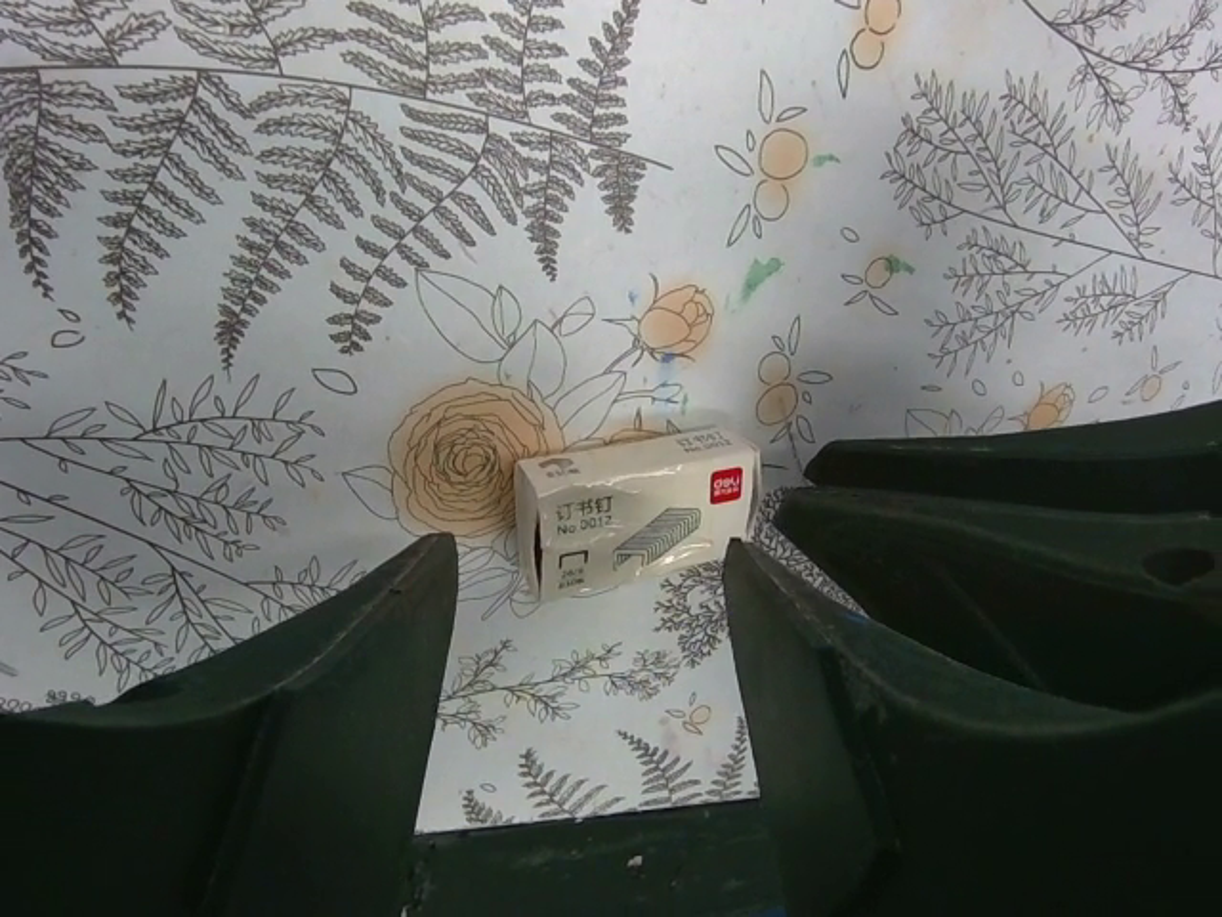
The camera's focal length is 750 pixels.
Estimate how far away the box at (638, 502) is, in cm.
17.9
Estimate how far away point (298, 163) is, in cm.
13.4
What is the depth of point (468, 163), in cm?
14.5
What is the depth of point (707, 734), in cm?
23.8
